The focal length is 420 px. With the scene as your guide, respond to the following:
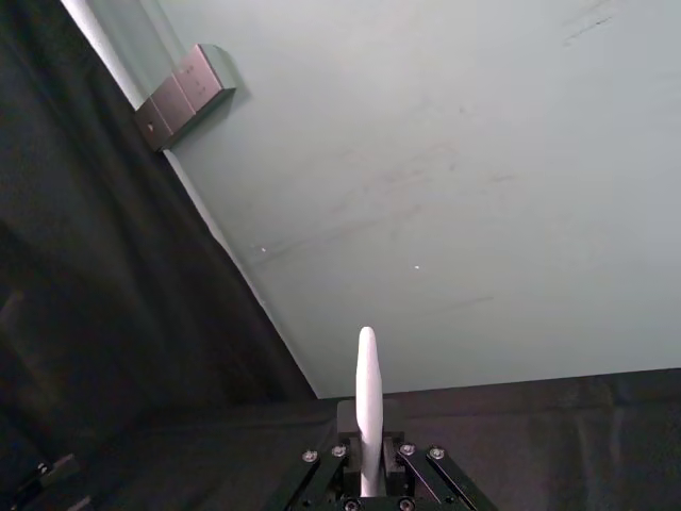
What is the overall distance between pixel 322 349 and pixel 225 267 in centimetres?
28.9

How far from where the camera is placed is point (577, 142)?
556 mm

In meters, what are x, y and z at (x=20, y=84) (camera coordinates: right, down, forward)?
(-0.614, -0.331, 0.799)

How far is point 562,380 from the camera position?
37.1 centimetres

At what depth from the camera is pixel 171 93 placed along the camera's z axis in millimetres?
806

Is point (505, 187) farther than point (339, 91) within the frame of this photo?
No

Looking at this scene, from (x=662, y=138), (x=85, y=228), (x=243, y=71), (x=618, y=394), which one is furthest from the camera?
(x=85, y=228)

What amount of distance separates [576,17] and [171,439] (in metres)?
0.832

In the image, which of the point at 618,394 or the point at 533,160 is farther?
the point at 533,160

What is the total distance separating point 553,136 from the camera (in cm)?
56.6

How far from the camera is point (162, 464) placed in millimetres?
611

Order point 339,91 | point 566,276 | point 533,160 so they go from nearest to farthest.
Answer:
point 533,160 < point 566,276 < point 339,91

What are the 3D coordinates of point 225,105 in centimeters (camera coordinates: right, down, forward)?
(-22.2, -29.1, 80.6)

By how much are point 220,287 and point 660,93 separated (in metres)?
0.831

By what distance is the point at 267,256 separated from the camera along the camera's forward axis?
92.3cm

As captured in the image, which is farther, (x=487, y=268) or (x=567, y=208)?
(x=487, y=268)

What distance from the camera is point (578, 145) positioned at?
55.7cm

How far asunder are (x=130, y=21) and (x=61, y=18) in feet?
0.502

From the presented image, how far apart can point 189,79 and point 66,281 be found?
46.1 centimetres

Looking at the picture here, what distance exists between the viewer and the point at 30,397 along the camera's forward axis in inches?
30.04

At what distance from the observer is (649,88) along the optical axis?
497 millimetres

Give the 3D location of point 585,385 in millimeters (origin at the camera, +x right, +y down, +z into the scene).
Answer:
(209, 110, 354)

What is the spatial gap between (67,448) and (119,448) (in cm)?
12.2
